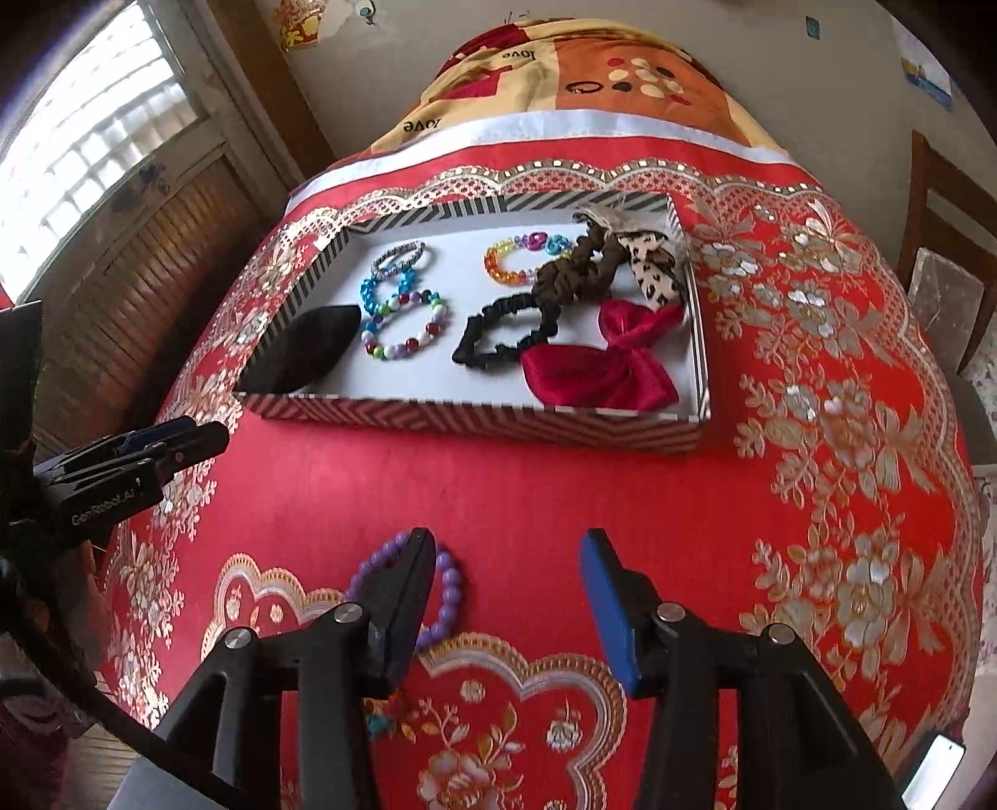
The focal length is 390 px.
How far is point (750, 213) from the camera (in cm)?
26.2
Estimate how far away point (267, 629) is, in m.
0.19
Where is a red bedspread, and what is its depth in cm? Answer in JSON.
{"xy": [822, 507], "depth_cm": 15.2}
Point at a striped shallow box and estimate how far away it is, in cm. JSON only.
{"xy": [562, 425], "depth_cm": 18.5}
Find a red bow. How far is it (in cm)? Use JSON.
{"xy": [621, 375], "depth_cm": 19.2}
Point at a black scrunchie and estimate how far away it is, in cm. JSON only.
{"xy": [493, 313], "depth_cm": 25.0}
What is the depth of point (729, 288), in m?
0.23
